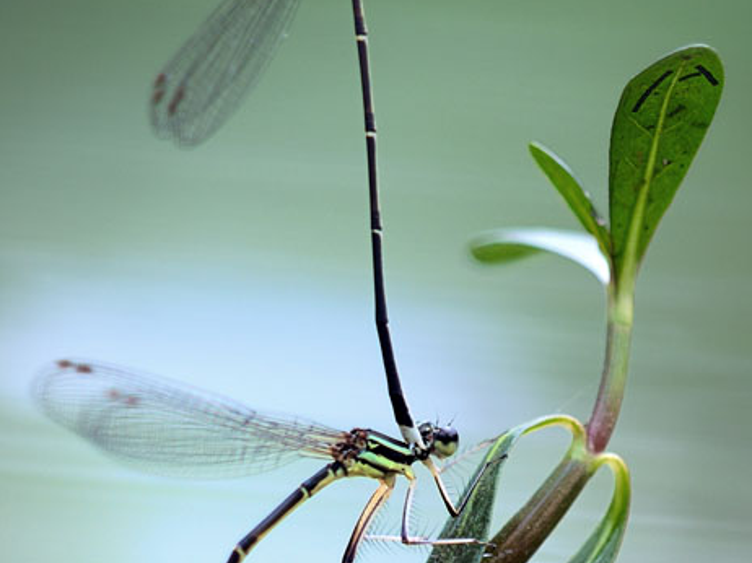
A grasp on the green leaf at (656, 144) requires a jaw opening of about 0.5 cm.
Measured from the camera, the mating damselfly pair is 12.5 cm away.
The distance between the lens and the plant stem at (573, 459) is 11.2 cm.
At full length, the green leaf at (656, 144) measures close to 1.3 cm.
